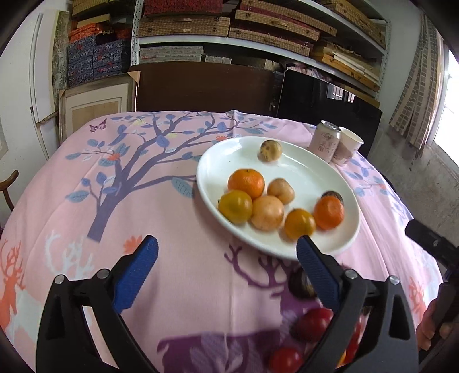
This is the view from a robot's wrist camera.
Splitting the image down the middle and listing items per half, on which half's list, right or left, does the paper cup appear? Right
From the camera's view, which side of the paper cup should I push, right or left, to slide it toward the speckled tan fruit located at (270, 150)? Right
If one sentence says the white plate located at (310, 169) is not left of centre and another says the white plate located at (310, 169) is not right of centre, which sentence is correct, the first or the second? The first
